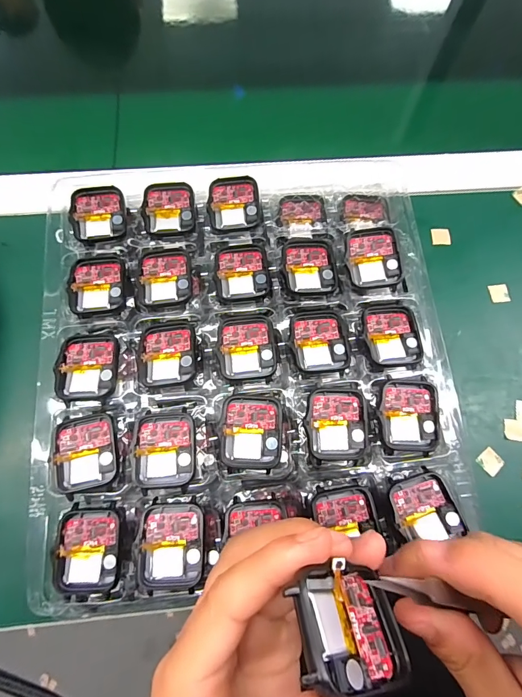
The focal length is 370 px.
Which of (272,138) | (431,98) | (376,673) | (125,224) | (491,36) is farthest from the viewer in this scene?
(491,36)

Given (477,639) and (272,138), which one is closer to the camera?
(477,639)

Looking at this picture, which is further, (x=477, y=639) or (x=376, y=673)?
(x=477, y=639)

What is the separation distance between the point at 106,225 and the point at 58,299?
0.07 m

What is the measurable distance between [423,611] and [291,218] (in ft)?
0.83

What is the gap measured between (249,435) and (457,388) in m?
0.17

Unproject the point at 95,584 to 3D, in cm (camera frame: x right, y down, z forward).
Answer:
(-9.3, 13.2, 20.8)

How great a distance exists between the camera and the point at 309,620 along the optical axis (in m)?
0.12

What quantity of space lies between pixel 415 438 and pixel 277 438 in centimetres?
8.6

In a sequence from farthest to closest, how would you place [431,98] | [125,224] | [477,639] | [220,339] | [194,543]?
[431,98] > [125,224] > [220,339] > [194,543] > [477,639]

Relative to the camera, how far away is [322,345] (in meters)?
0.25

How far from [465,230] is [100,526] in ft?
1.17

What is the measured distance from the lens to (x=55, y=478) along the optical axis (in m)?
0.22

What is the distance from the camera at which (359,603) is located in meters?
0.14

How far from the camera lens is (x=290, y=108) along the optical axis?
86.4cm

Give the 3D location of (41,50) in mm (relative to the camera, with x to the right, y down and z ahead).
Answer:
(-1001, -1356, 1685)

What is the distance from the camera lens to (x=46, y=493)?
8.57 inches

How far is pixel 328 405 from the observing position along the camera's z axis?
0.23 m

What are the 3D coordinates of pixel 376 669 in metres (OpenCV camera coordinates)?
(0.038, 0.107, 0.124)

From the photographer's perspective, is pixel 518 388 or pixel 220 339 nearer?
pixel 220 339

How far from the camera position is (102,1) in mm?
716

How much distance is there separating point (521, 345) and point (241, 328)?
0.22 m

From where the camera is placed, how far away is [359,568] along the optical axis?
0.15 meters
